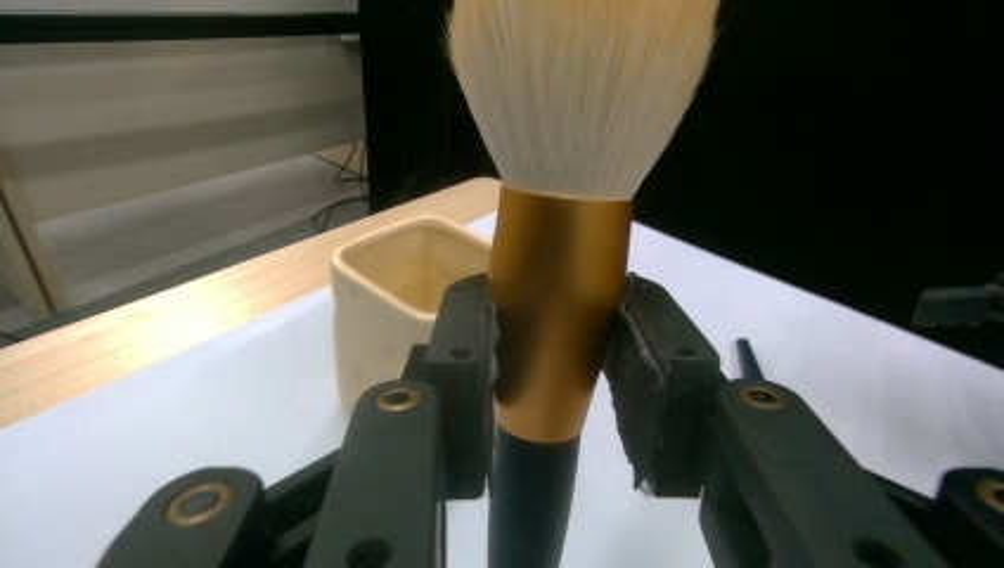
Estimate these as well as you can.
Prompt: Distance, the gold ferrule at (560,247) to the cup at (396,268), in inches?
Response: roughly 9.0 in

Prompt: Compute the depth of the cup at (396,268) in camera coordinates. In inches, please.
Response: roughly 11.9 in

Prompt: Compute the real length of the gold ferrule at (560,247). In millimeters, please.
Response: roughly 44 mm

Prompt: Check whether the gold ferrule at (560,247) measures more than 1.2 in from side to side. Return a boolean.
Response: false

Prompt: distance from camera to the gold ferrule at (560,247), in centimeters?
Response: roughly 8.3 cm

